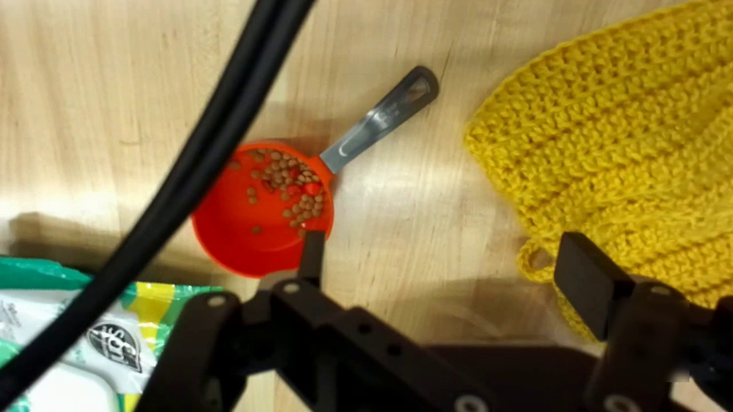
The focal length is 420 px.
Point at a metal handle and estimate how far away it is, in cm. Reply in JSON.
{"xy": [413, 93], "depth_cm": 22.9}
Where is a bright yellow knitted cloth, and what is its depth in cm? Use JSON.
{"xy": [599, 132], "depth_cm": 19.8}
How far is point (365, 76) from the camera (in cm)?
23.0
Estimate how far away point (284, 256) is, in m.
0.251
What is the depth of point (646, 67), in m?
0.192
